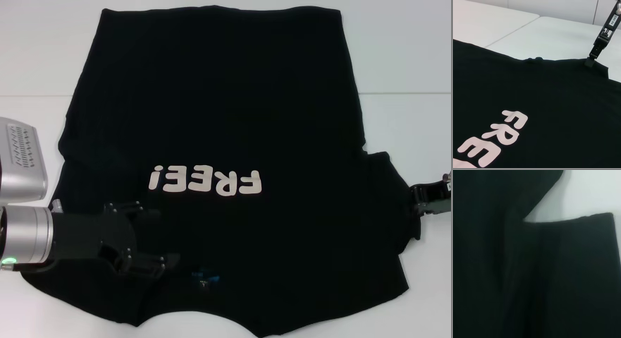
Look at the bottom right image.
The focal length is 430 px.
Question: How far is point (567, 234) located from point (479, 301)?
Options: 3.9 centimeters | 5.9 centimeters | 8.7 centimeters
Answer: 5.9 centimeters

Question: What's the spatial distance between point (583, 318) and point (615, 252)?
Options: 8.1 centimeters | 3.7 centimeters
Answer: 3.7 centimeters

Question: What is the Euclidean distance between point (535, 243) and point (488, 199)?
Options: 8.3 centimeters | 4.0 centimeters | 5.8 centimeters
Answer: 4.0 centimeters

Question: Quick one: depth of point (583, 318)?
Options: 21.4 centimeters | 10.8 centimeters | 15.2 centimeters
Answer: 21.4 centimeters

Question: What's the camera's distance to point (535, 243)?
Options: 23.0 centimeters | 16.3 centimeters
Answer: 23.0 centimeters

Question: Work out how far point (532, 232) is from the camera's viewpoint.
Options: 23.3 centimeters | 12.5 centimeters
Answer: 23.3 centimeters

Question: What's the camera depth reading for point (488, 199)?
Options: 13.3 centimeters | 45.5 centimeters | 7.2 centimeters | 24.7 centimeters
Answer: 24.7 centimeters

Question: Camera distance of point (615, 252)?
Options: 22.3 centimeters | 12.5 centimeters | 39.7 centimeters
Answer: 22.3 centimeters

